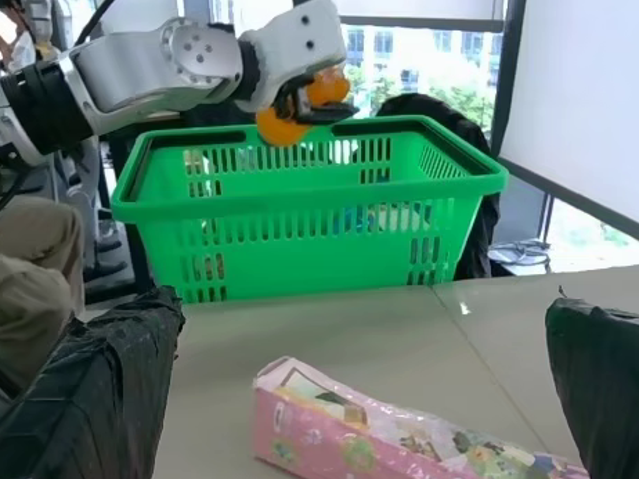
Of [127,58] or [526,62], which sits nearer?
[127,58]

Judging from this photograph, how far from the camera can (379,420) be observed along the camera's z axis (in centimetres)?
33.6

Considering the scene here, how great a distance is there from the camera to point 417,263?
61.9cm

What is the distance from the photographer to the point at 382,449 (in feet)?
1.055

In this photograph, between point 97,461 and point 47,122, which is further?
point 47,122

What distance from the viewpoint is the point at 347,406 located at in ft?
1.139

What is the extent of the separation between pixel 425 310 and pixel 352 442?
25.6 cm

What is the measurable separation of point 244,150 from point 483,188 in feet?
1.191

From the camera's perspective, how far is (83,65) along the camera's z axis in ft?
1.129

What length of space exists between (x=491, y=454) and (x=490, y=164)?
37.0cm

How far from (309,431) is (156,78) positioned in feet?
0.821

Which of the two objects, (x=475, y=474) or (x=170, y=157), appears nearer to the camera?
(x=475, y=474)

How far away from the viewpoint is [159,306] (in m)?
0.097

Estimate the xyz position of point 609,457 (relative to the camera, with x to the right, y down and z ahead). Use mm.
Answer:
(43, 32, 79)

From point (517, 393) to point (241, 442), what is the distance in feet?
0.749

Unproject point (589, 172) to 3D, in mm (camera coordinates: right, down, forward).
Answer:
(507, -125, 1036)

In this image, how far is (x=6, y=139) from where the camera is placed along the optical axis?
0.338 metres

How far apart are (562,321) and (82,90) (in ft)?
1.095

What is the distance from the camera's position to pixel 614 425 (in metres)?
0.078

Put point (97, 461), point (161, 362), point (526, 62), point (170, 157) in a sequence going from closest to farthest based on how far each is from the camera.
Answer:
point (97, 461), point (161, 362), point (170, 157), point (526, 62)

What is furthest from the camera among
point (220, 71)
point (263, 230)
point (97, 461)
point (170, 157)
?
point (170, 157)

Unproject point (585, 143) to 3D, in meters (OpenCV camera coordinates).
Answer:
(0.503, -0.181, 1.047)

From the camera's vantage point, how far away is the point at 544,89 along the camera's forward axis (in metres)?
1.156
